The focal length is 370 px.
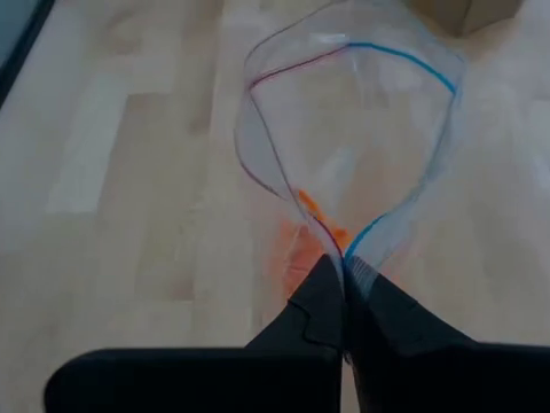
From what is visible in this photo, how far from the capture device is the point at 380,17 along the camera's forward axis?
0.433m

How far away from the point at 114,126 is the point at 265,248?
7.53 inches

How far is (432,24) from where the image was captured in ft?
1.384

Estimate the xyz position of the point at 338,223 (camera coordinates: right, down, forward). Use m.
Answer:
(0.051, 0.013, 0.294)

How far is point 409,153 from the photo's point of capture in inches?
12.88

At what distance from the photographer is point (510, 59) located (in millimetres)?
388

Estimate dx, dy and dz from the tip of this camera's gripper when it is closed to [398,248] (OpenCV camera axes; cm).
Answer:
(7.6, 1.3, 17.3)

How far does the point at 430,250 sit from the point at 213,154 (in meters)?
0.199

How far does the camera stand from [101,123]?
1.184 ft

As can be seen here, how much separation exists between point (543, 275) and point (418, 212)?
10.2cm

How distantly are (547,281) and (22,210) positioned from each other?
413 millimetres

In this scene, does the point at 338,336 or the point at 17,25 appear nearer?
the point at 338,336

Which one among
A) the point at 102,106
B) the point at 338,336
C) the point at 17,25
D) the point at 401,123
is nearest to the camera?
the point at 338,336

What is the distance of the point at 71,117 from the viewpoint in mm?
366

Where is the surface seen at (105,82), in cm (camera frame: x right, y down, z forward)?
(-17.1, -12.6, 39.0)

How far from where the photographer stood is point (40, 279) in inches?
11.13

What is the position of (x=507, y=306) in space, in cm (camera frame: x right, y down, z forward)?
(16.6, 7.2, 25.3)

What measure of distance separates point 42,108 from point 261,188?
9.24 inches

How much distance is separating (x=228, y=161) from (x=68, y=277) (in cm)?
15.1

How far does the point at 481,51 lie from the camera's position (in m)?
0.396

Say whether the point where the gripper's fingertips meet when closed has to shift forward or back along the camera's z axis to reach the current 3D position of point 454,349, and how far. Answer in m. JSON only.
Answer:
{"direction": "back", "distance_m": 0.070}

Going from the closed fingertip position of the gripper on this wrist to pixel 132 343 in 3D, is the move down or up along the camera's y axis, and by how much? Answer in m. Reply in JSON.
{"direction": "down", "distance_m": 0.073}

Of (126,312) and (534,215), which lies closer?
(126,312)

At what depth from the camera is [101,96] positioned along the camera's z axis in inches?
14.93

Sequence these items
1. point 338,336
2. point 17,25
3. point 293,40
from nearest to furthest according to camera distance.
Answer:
1. point 338,336
2. point 293,40
3. point 17,25

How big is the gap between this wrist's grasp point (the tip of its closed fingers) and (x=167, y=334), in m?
0.187

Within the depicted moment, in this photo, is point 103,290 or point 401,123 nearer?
point 103,290
